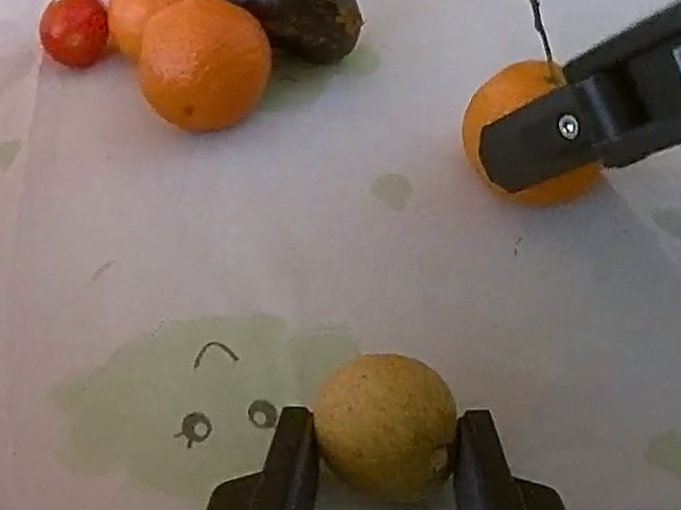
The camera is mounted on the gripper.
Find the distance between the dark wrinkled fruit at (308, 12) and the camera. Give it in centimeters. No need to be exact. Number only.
19

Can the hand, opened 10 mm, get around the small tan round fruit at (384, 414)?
no

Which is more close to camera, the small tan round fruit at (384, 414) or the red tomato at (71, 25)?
small tan round fruit

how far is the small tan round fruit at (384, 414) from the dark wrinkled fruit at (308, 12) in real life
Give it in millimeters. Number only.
130

